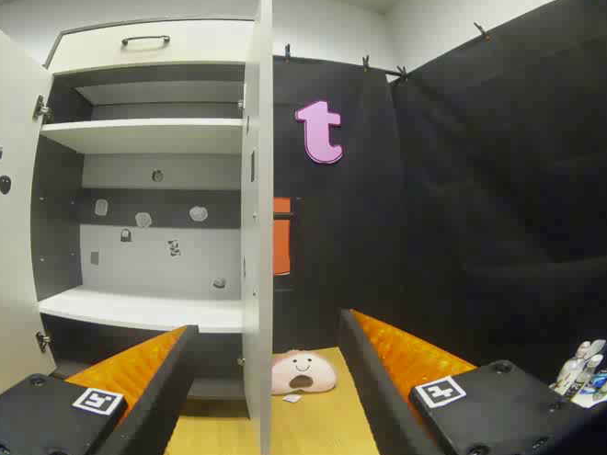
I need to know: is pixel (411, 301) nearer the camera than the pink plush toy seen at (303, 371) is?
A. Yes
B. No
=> B
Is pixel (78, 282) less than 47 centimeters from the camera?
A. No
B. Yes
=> A
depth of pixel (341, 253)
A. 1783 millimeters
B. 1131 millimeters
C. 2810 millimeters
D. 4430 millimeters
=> B
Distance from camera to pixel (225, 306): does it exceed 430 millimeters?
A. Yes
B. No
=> A
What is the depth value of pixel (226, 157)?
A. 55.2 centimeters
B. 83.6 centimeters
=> B
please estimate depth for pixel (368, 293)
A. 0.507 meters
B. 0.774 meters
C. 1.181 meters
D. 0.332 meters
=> C
